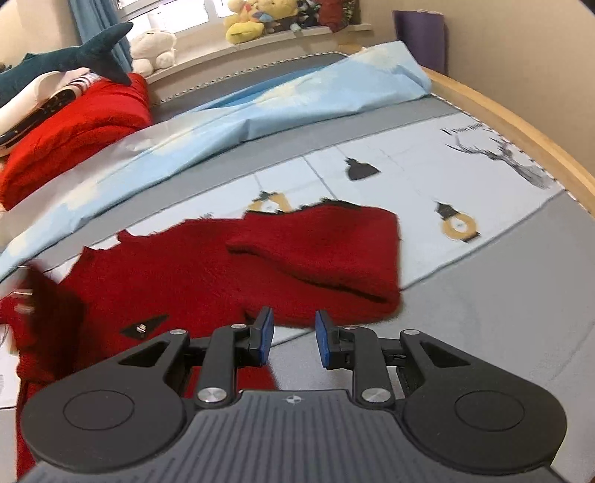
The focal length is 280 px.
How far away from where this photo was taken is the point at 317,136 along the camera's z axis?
54.6 centimetres

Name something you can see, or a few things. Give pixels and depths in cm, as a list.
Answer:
- dark red sweater (231, 275): 34.4 cm
- bed (483, 297): 26.9 cm

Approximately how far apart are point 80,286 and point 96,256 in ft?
0.22

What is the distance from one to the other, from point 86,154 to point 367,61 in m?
0.81

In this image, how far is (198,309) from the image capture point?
320mm

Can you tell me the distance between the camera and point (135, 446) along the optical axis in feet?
0.12

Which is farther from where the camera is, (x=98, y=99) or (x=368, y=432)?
(x=98, y=99)

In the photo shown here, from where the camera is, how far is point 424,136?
0.49m

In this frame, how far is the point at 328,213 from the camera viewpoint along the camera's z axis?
34.5cm

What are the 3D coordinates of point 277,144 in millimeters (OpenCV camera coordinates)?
(-36, -218, 552)

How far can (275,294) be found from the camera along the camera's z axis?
31.3 centimetres

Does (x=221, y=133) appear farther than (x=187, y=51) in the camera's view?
No

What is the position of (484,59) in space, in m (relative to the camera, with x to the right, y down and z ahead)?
(0.715, -0.714, 0.679)

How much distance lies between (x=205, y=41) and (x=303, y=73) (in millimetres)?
941

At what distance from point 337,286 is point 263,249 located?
0.336 ft

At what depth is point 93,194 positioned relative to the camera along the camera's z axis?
58.0 cm

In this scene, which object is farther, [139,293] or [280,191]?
[280,191]

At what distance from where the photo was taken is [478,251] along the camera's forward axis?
0.31 meters
